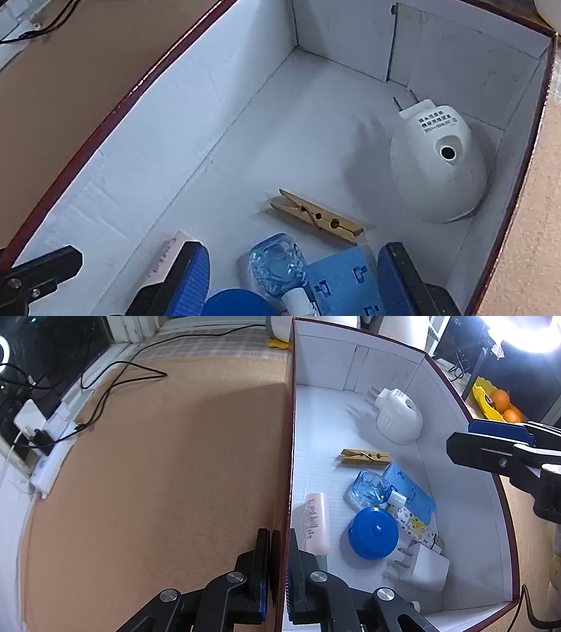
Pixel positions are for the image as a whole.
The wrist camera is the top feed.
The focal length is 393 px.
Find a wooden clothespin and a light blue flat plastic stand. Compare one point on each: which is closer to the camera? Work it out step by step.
Wooden clothespin: pixel (316, 214), depth ≈ 24.1 cm
Light blue flat plastic stand: pixel (354, 313), depth ≈ 20.7 cm
Compare the depths: 20.7 < 24.1
Closer to the camera: light blue flat plastic stand
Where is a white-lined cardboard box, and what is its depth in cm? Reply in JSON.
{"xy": [220, 115], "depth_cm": 27.7}
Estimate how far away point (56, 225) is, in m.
0.17
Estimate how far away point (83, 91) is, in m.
0.34
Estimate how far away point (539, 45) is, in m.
0.19
